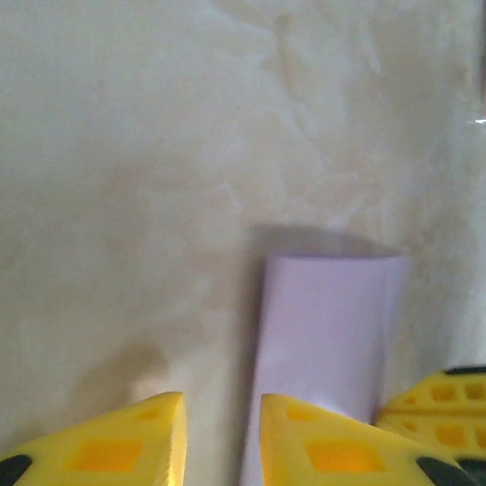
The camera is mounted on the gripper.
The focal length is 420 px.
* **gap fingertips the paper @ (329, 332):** 0.069 meters
